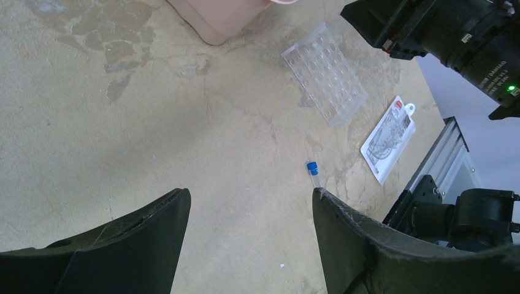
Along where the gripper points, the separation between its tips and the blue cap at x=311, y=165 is 15.1 centimetres.
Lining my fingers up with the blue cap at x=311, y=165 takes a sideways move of 7.4 centimetres right.
